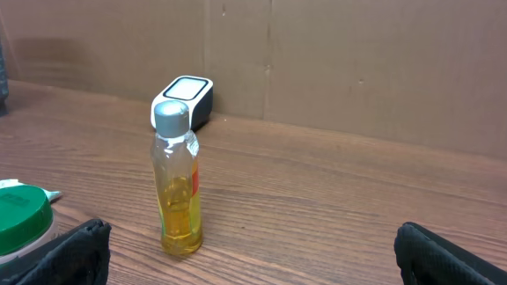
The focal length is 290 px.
Pick whichever is closer to the gripper's fingertips, the bottle or the green-lidded jar.
a) the green-lidded jar
b) the bottle
-> b)
Is the silver cap located at 171,110 more than 0.1 m distant from the gripper fingertips along a straight line?
a) No
b) Yes
-> b)
